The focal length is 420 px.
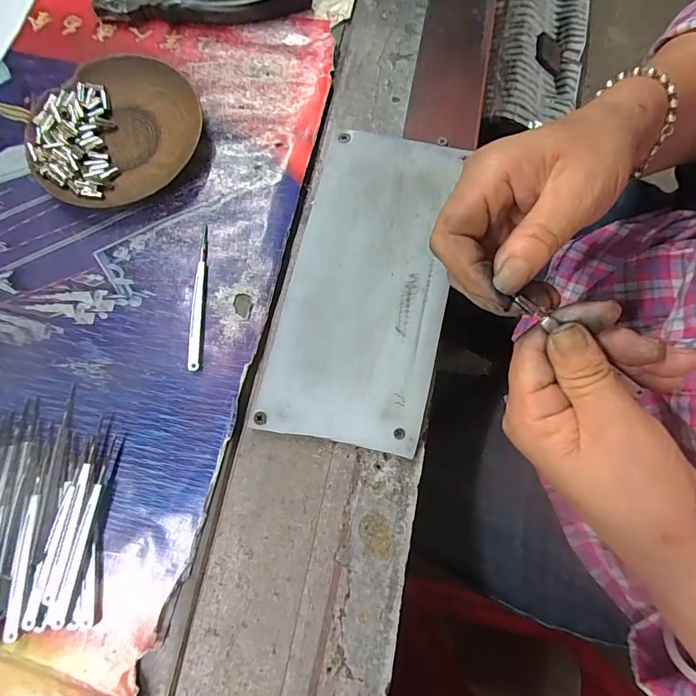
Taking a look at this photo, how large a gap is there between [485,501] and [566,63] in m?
1.103

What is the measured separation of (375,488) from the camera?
0.235 metres

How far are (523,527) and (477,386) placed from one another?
152mm

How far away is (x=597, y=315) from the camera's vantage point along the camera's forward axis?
199 mm

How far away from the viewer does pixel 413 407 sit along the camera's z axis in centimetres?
23.7

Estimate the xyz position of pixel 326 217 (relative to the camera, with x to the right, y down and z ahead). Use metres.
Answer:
(-0.014, -0.083, 0.266)

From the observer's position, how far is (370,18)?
12.21 inches

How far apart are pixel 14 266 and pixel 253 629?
26.2 centimetres

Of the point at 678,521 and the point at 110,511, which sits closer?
the point at 678,521

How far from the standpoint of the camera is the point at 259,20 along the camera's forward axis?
30.7 centimetres

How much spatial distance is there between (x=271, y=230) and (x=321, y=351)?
0.289 ft

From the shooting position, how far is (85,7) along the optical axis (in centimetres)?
30.9

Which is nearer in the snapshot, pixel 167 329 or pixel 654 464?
pixel 654 464

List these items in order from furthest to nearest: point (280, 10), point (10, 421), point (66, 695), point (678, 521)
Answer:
point (280, 10) > point (10, 421) > point (66, 695) > point (678, 521)

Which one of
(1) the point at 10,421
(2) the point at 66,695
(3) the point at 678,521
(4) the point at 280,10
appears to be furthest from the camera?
(4) the point at 280,10

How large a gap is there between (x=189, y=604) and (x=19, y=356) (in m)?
0.178

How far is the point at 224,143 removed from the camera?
284mm

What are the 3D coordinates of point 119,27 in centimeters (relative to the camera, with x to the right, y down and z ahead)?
(-17.3, -24.2, 30.8)

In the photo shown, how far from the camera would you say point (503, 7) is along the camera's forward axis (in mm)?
948

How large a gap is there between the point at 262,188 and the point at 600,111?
0.634 feet

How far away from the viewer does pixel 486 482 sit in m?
0.338

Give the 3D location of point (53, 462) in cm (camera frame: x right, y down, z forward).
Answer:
(-16.5, 6.4, 23.3)
